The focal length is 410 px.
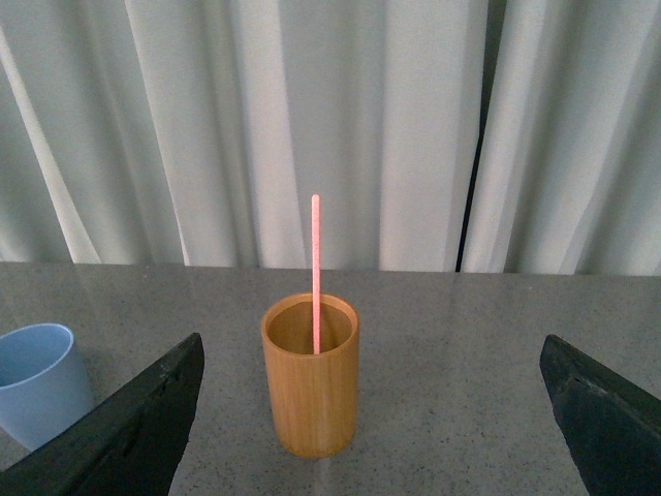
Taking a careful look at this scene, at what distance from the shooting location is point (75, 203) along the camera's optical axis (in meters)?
0.61

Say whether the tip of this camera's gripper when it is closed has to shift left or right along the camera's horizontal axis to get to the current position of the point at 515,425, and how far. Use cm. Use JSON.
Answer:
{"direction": "right", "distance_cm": 17.2}

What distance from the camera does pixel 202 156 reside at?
22.62 inches

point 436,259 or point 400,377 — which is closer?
point 400,377

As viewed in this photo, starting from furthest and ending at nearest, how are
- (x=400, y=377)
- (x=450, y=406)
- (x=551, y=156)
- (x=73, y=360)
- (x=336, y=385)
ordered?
1. (x=551, y=156)
2. (x=400, y=377)
3. (x=450, y=406)
4. (x=73, y=360)
5. (x=336, y=385)

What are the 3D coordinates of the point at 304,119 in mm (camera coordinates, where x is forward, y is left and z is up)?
(530, 35, 173)

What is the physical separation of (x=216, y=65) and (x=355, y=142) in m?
0.21

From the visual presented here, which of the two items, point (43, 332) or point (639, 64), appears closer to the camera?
point (43, 332)

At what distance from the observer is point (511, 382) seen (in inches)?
17.52

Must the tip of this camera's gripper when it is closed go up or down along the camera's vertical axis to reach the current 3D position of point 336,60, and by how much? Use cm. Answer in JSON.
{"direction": "up", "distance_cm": 26.3}

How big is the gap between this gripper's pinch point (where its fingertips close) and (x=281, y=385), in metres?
0.24

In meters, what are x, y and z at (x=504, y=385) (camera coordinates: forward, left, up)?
(0.442, -0.187, -0.143)

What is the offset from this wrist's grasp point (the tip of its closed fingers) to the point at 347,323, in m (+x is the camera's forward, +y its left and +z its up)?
(0.256, -0.006, -0.039)

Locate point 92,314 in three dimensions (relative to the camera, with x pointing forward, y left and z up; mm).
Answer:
(563, 329, -85)

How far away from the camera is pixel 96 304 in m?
0.58

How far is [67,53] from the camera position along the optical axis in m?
0.52

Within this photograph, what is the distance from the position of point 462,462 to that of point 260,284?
0.36m

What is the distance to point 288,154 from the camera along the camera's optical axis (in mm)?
553

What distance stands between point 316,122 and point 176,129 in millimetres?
188

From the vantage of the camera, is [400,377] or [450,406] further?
[400,377]

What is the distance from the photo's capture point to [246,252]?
691 mm

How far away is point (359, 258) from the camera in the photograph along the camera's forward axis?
68.2 cm

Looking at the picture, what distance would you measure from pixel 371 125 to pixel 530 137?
21.4 centimetres

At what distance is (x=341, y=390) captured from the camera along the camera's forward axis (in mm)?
329

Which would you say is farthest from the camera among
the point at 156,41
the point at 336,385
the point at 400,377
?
the point at 156,41

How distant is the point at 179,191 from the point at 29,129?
0.675 feet

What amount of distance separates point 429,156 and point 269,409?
37.3 cm
